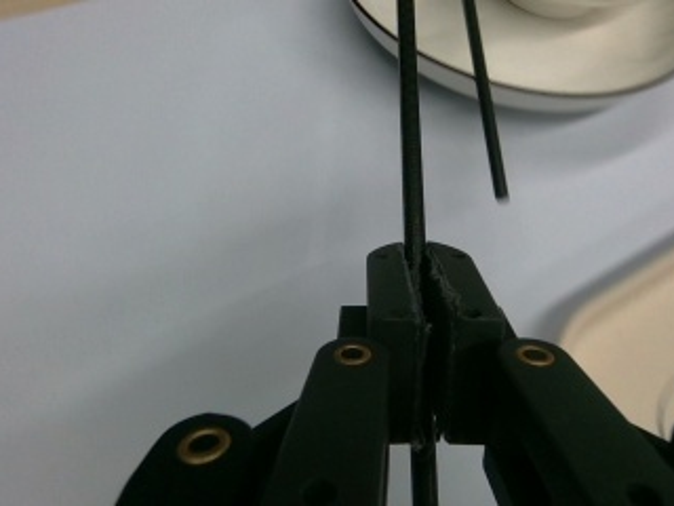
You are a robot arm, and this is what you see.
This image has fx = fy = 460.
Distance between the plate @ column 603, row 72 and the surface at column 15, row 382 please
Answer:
About 268 millimeters.
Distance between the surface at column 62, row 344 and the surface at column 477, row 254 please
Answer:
About 151 millimeters.
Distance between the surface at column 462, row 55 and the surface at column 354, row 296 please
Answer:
About 129 millimeters.
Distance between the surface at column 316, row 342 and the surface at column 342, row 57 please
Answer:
About 139 millimeters.
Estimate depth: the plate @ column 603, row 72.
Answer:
About 206 millimeters.
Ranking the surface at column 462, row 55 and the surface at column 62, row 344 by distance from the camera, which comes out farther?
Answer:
The surface at column 462, row 55.
